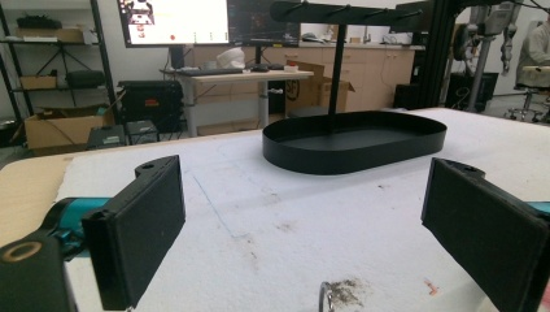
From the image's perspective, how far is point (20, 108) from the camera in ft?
7.770

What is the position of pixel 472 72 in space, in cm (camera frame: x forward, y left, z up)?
(332.0, -235.1, 99.5)

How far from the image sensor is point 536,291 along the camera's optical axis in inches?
2.37

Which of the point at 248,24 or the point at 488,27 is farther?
the point at 488,27

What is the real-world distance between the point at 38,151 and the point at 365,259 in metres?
2.589

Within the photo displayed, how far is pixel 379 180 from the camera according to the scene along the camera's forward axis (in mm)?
313

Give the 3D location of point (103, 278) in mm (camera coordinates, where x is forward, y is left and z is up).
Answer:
(61, 38, -27)

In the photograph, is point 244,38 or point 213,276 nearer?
point 213,276

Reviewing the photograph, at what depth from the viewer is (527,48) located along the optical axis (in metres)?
2.858

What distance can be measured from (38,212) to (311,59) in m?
2.650

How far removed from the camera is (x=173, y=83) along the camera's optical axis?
8.472 ft

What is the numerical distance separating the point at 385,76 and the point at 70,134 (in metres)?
3.020

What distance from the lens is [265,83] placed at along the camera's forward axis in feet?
6.722

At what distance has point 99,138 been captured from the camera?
54.52 inches

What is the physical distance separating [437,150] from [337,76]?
18.2 cm

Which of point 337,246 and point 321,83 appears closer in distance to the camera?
point 337,246

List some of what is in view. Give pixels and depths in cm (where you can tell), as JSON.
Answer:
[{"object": "metal ring", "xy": [324, 297]}, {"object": "black oval tray", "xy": [350, 159], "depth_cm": 32.3}]

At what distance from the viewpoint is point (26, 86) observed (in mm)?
2209
